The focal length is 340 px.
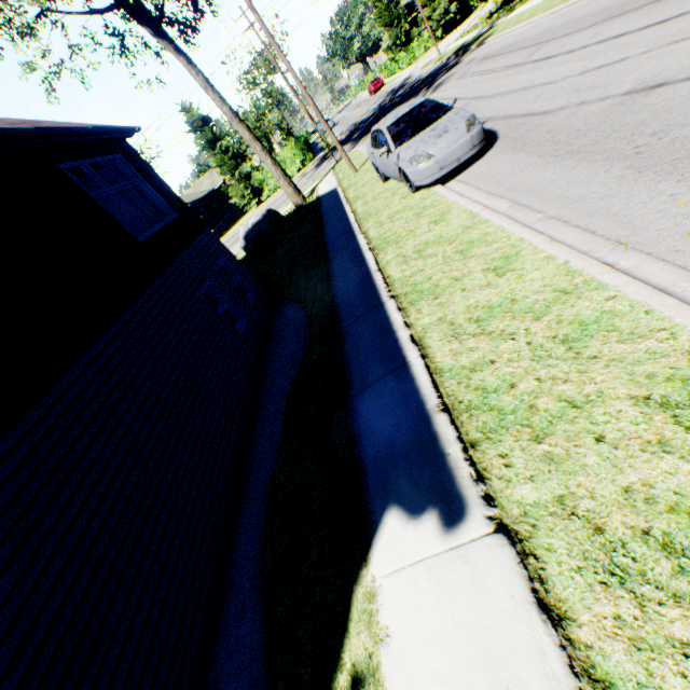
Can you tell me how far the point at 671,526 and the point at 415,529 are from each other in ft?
5.43

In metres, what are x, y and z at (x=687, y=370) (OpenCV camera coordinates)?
(2.47, 0.18, 2.49)

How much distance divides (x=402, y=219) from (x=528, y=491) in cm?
682

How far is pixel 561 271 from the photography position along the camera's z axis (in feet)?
12.8

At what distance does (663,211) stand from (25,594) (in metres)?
7.76

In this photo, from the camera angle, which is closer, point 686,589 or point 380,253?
point 686,589

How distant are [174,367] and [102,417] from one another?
1.94 m

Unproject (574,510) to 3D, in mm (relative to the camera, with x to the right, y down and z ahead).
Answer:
(1547, 1118, 2330)

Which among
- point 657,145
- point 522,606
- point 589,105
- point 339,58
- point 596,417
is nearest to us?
point 522,606

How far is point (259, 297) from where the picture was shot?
493 inches

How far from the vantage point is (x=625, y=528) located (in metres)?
2.11

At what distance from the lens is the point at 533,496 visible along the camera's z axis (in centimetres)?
253

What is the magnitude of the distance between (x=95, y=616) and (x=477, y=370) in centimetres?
499

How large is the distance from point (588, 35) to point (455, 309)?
35.3 ft

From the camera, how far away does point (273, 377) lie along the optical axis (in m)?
9.05

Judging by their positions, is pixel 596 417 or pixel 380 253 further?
pixel 380 253

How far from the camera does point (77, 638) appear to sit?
11.8 feet

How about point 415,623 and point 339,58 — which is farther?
point 339,58

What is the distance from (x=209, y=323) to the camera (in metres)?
8.88

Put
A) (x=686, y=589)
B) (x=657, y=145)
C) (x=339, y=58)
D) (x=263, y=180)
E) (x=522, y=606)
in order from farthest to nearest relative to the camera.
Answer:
(x=339, y=58) → (x=263, y=180) → (x=657, y=145) → (x=522, y=606) → (x=686, y=589)

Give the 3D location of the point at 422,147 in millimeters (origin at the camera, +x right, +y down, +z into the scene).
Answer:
(1763, -4525, 7891)

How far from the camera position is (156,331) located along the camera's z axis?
23.3 ft

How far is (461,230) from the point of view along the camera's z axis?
19.6 feet
